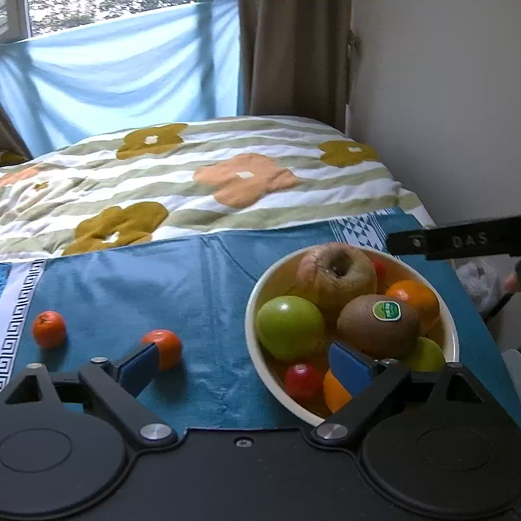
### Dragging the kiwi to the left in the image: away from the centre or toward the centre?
toward the centre

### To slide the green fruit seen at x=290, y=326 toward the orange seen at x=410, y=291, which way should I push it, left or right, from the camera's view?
right

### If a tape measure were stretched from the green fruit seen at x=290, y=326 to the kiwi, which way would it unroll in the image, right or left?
right

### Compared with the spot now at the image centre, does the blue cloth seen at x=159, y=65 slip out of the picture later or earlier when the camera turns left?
later

